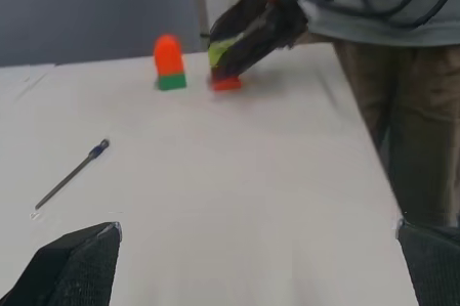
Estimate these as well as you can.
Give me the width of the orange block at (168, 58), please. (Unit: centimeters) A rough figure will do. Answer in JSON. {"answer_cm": 3}
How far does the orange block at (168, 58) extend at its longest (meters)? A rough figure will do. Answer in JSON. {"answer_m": 0.04}
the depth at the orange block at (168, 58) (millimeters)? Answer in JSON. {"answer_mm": 452}
